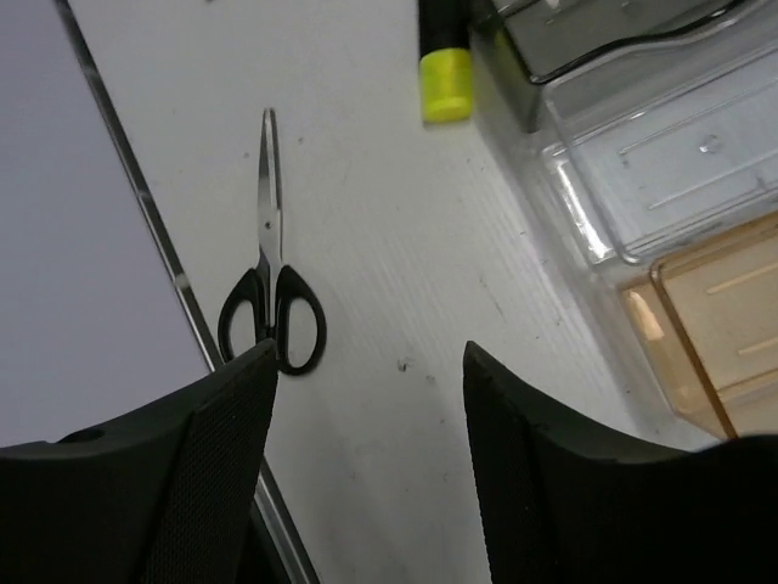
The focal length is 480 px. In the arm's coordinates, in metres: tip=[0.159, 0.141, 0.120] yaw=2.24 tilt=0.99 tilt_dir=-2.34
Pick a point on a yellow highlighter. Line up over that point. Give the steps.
Yellow highlighter: at (444, 43)
Where the gripper would land: (418, 347)
Offset right in the image ≈ 0.017 m
Offset up in the image ≈ 0.159 m
Image right, in the arm's axes = (cos(yaw), sin(yaw)) = (cos(2.24), sin(2.24)) = (-0.620, 0.784)
Image up, in the arm's axes = (-sin(yaw), cos(yaw)) = (-0.784, -0.620)
Move = offset right · image right + offset up · image up = 0.017 · (-0.620, 0.784) + 0.159 · (-0.784, -0.620) = (-0.135, -0.085) m
Target = tip + move = (0.159, 0.141) + (-0.135, -0.085) = (0.024, 0.056) m
Distance to move = √((-0.135)² + (-0.085)²) = 0.160 m
Lined up already (within 0.02 m)? 0.160 ≥ 0.02, so no
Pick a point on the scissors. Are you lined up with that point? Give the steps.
Scissors: at (271, 285)
Where the gripper would land: (418, 347)
Offset right in the image ≈ -0.085 m
Offset up in the image ≈ 0.035 m
Image right, in the arm's axes = (cos(yaw), sin(yaw)) = (cos(2.24), sin(2.24)) = (-0.620, 0.784)
Image up, in the arm's axes = (-sin(yaw), cos(yaw)) = (-0.784, -0.620)
Move = offset right · image right + offset up · image up = -0.085 · (-0.620, 0.784) + 0.035 · (-0.784, -0.620) = (0.025, -0.088) m
Target = tip + move = (0.159, 0.141) + (0.025, -0.088) = (0.184, 0.053) m
Distance to move = √(0.025² + (-0.088)²) = 0.091 m
Lined up (within 0.02 m)? 0.091 ≥ 0.02, so no
